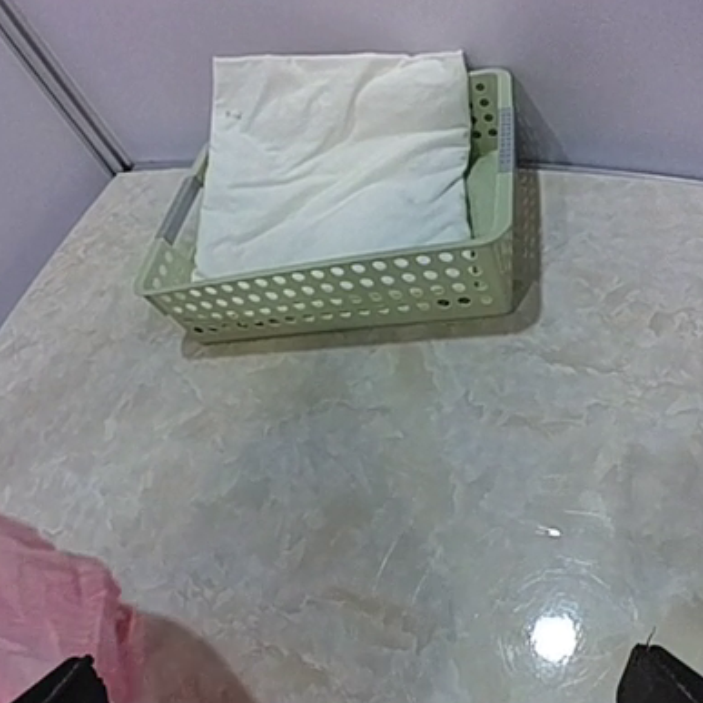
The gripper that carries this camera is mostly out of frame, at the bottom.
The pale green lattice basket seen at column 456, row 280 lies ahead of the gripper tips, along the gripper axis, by 32 cm.
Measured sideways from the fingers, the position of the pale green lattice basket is 7 cm to the right.
